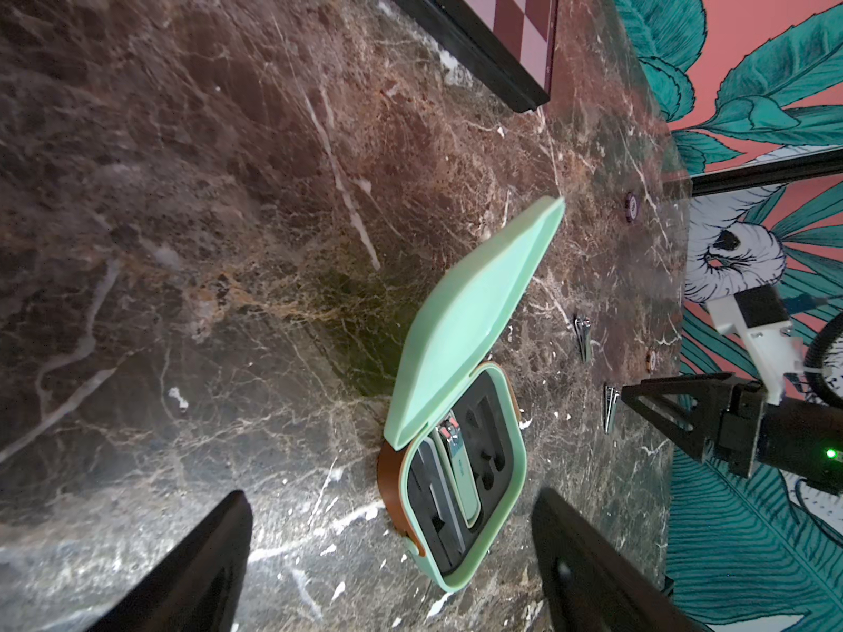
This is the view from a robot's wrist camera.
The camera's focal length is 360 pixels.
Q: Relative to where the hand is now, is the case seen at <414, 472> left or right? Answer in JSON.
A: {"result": "right"}
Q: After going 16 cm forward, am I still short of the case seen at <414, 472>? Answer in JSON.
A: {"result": false}
